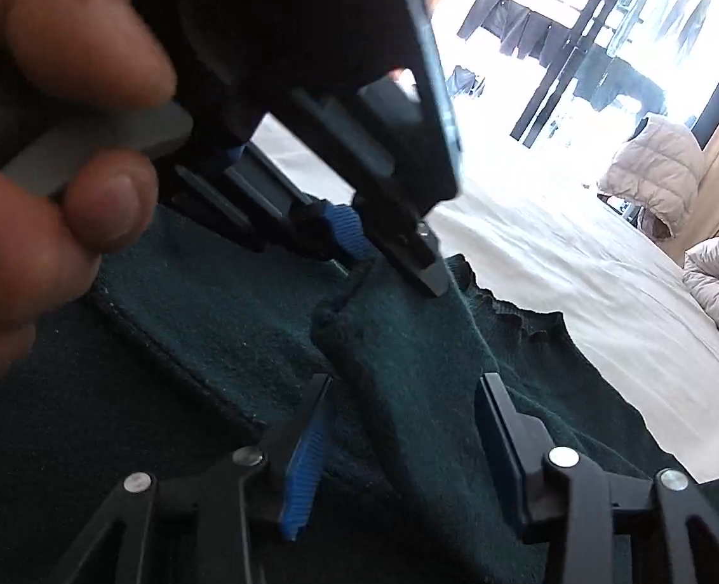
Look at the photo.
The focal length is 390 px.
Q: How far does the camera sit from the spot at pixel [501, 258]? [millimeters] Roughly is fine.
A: 386
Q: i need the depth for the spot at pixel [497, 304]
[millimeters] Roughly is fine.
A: 297
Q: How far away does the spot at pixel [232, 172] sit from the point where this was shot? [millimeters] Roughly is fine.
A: 128
